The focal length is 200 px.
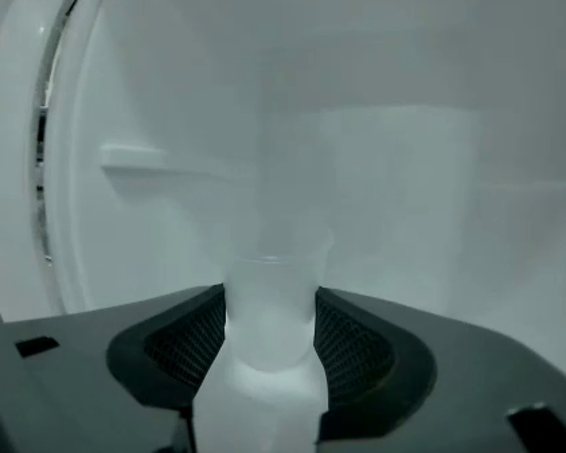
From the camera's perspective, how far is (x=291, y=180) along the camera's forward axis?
17.8cm

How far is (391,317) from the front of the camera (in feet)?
0.211

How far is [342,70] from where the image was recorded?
0.137 m

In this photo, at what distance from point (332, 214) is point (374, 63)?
132 millimetres

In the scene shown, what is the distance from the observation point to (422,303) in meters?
0.156

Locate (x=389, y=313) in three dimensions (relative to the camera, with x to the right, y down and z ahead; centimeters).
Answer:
(3.8, 3.2, 6.8)

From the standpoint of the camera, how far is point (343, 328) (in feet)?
0.247

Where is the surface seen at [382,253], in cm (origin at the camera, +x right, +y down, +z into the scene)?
(8.2, 2.4, 16.2)

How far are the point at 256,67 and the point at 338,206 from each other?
0.154m

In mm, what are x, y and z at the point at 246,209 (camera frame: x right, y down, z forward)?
(-35, -16, 191)

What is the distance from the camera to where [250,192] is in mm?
190

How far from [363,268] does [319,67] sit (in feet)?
0.586

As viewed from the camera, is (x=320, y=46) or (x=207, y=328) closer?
(x=207, y=328)

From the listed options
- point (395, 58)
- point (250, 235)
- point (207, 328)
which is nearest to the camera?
point (207, 328)

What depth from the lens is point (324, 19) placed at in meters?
0.123

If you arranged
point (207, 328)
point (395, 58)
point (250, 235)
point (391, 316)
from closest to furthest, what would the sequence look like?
point (391, 316)
point (207, 328)
point (395, 58)
point (250, 235)

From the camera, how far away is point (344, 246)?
0.569 feet

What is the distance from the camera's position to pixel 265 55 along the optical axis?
154mm

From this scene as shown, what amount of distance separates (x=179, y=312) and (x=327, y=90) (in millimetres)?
182

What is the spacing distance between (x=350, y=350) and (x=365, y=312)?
15 mm

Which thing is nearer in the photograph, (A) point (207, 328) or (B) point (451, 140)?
(A) point (207, 328)
